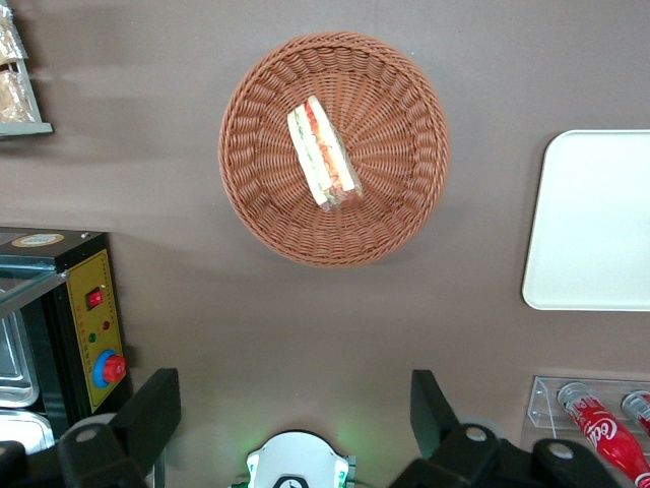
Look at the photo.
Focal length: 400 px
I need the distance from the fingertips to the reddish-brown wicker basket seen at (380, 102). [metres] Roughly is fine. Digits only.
0.43

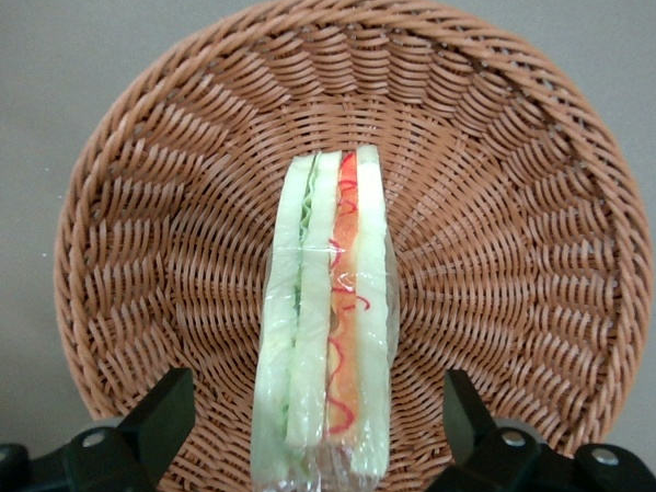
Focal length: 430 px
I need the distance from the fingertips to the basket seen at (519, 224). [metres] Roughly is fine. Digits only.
0.15

